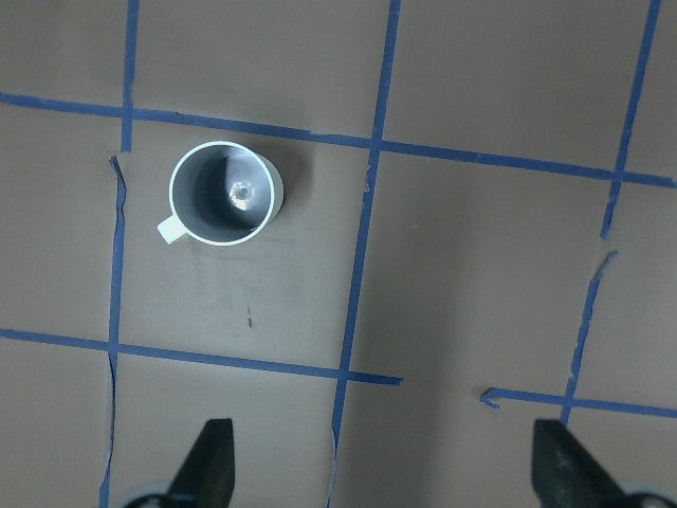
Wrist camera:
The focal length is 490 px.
How far must I push the gripper forward so the fingertips line up with the cup at 226,189?
(1) 69.5 centimetres
(2) 33.3 centimetres
2
From the gripper's perspective, how far above or below its aim is the cup at 226,189?
(1) up by 8.8 centimetres
(2) down by 8.8 centimetres
1
how far is the cup at 226,189 off the gripper centerline, left or right?
(1) right by 12.6 centimetres
(2) left by 12.6 centimetres
2
